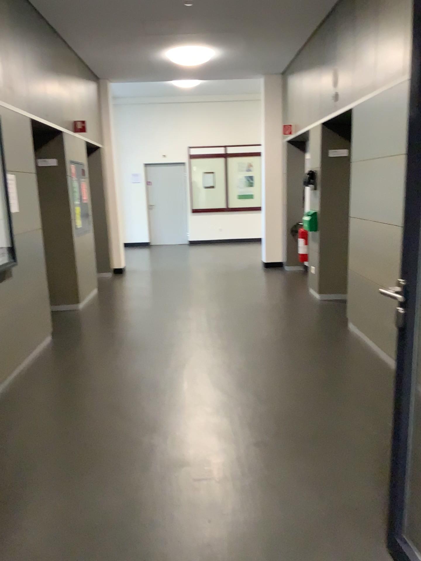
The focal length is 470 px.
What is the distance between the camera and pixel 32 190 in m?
4.08

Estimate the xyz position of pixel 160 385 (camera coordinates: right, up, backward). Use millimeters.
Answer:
(-374, -779, -3404)

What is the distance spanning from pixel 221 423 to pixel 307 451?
22.2 inches

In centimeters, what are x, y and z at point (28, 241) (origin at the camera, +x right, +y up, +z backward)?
(-158, 33, -404)

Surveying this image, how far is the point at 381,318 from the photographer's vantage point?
381 centimetres

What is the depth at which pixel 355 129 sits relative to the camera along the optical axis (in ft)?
13.5

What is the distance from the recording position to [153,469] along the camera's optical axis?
7.88ft

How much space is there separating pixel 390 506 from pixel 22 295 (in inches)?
126

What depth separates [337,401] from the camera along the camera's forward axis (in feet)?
10.1

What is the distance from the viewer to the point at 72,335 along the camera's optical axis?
4.61 m

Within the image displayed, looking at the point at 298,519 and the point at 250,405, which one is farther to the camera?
the point at 250,405

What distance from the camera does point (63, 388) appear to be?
3418mm

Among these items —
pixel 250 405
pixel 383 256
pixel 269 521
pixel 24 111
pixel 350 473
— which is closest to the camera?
pixel 269 521

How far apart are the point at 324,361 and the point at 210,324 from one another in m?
1.44

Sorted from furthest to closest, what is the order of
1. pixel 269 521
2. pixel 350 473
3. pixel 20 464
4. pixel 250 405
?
1. pixel 250 405
2. pixel 20 464
3. pixel 350 473
4. pixel 269 521

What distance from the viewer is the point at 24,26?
12.9 ft

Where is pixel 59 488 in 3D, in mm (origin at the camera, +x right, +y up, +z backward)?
(-739, -1020, -2268)

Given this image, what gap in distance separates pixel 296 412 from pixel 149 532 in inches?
51.0

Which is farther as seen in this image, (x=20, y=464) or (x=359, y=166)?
(x=359, y=166)

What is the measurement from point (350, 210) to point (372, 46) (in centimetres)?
140

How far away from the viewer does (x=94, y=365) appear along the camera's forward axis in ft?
12.5

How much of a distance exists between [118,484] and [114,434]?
491mm

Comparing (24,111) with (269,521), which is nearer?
(269,521)
